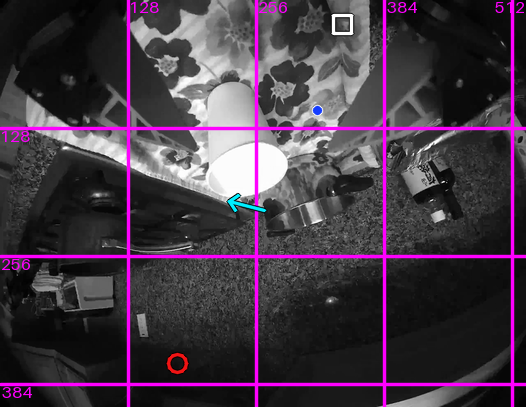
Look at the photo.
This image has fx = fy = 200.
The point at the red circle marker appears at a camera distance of seventy-two centimetres.
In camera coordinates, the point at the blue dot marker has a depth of twenty-eight centimetres.
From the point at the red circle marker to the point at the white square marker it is one hundred ten centimetres.
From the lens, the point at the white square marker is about sixteen centimetres away.
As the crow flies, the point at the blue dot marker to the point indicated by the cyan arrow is twenty-nine centimetres.
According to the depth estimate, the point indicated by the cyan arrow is forty-eight centimetres from the camera.
